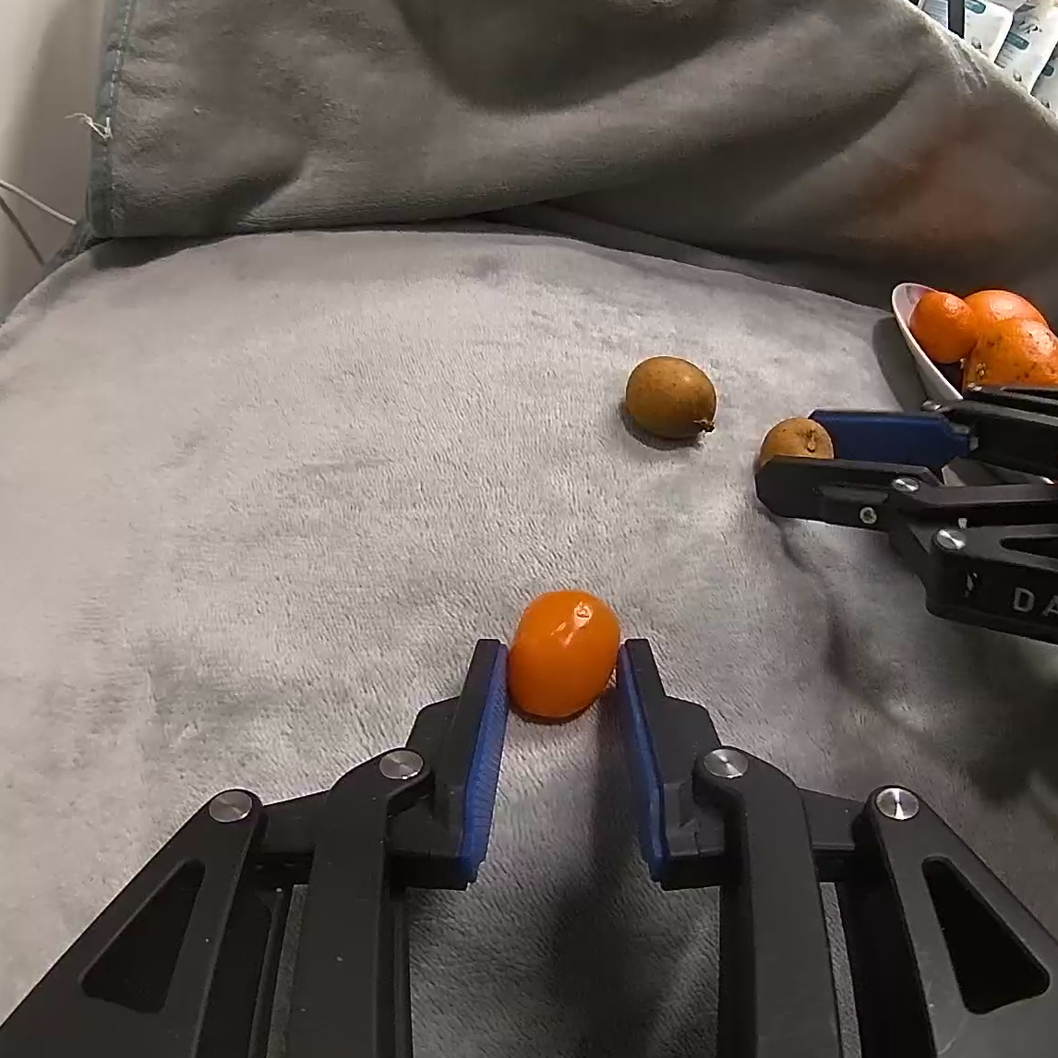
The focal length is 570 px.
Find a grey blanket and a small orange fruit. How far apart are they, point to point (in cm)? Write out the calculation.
Grey blanket: pixel (252, 450), depth ≈ 14.4 cm
Small orange fruit: pixel (563, 655), depth ≈ 11.2 cm
Difference in the image plane ≈ 10.0 cm
Depth difference = 14.4 − 11.2 = 3.2 cm
Straight-line distance = √(difference in the image plane² + depth difference²) = √(10.0² + 3.2²) = 10.5 cm
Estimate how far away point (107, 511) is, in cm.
12.0
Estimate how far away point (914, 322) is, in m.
0.235
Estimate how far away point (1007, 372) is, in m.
0.189
